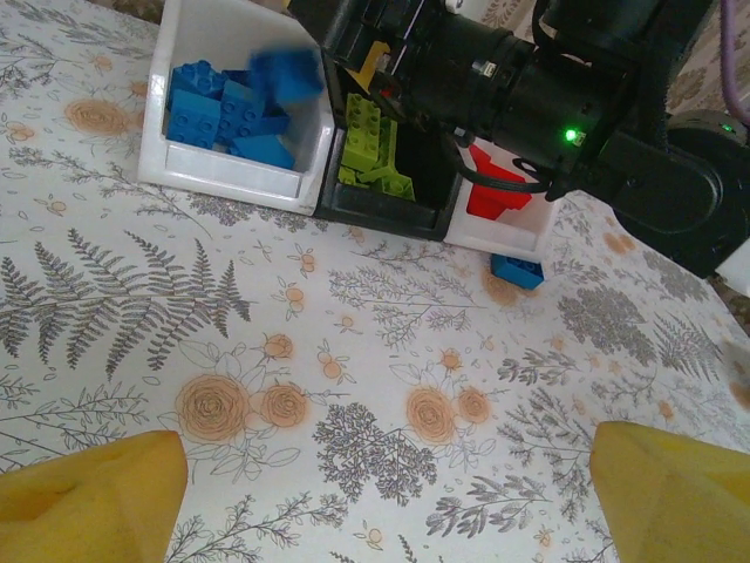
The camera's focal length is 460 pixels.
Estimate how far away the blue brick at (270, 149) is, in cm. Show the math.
Real size ≈ 4.4 cm
Opposite edges: (233, 140), (291, 155)
Apparent size = sqrt((291 - 233)^2 + (155 - 140)^2) = 60 px
Depth = focal length * real size / apparent size = 460 * 4.4 / 60 = 33.7 cm
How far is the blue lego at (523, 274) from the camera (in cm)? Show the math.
Real size ≈ 5.2 cm
Opposite edges: (491, 267), (543, 279)
Apparent size = sqrt((543 - 491)^2 + (279 - 267)^2) = 53 px
Depth = focal length * real size / apparent size = 460 * 5.2 / 53 = 45.1 cm
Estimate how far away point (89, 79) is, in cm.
35.4
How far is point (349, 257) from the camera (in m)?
0.38
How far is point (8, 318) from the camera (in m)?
0.23
